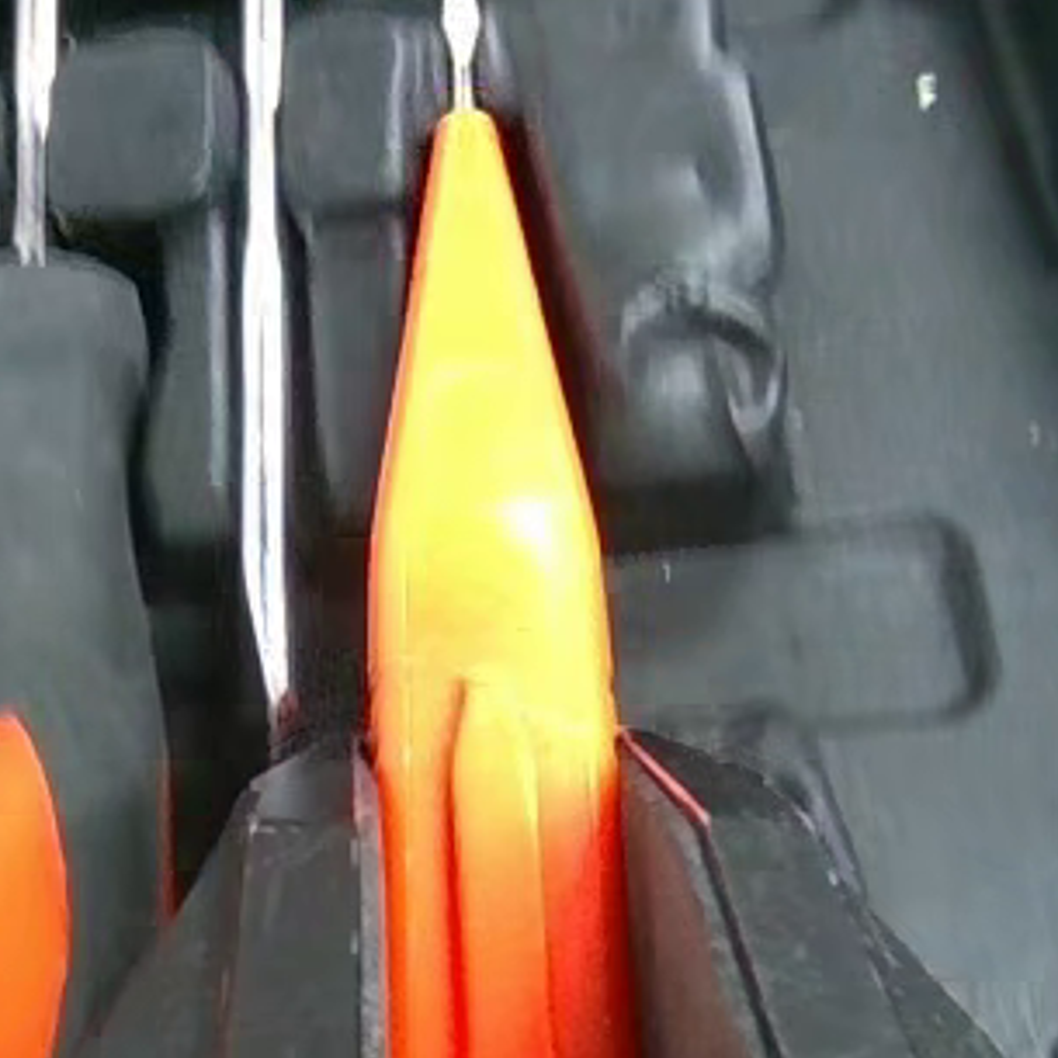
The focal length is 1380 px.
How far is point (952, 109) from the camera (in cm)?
13.1
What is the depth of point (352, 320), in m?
0.119
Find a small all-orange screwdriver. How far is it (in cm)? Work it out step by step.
Location: (490, 917)
Endpoints: (368, 717), (611, 709)
Apparent size = √((611 − 368)² + (717 − 709)²) = 243 px
Actual size ≈ 1.6 cm
Depth = focal length × actual size / apparent size = 1380 × 1.6 / 243 = 9.1 cm
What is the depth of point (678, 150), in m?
0.116
